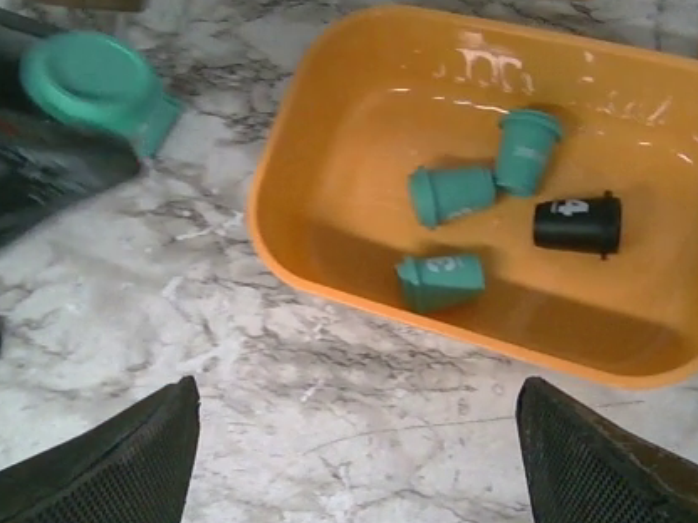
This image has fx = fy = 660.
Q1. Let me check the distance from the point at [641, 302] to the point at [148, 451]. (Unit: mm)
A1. About 306 millimetres

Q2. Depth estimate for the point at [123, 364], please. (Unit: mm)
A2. About 414 millimetres

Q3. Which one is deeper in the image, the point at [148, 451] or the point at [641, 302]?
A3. The point at [641, 302]

